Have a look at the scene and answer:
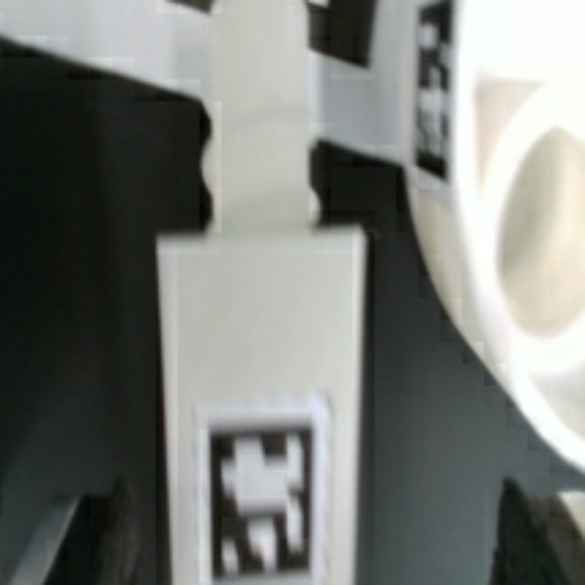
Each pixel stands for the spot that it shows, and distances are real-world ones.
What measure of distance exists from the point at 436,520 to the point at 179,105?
102 mm

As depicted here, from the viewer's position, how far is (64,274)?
0.113 metres

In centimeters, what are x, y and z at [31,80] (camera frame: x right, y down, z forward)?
(-6.4, -2.9, 10.5)

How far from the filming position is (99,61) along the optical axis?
106 mm

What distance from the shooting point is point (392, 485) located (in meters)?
0.131

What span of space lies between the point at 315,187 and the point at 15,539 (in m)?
0.103

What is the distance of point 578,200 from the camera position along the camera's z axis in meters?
0.112

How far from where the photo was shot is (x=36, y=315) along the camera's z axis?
114 mm

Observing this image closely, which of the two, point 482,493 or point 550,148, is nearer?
point 550,148

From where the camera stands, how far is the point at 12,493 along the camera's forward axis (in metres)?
0.122

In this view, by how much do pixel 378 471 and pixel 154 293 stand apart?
0.233 ft

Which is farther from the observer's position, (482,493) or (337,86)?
(482,493)

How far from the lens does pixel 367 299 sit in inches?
4.77

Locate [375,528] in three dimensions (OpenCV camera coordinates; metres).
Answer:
(0.026, 0.041, 0.133)

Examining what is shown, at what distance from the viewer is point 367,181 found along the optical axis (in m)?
0.116

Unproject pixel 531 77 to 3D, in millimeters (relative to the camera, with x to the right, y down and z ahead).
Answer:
(60, -30, 109)

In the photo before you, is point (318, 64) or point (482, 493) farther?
point (482, 493)

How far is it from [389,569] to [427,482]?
20mm

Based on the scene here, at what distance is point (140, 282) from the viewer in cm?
11.5

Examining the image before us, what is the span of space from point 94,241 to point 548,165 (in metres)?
0.118
